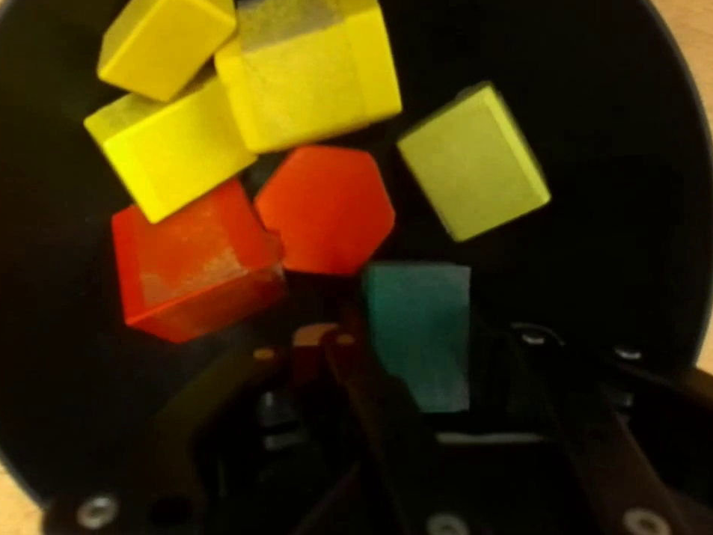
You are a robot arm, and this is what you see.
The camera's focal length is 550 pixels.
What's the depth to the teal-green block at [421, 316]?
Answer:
5.8 in
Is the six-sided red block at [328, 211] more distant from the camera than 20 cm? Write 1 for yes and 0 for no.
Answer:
0
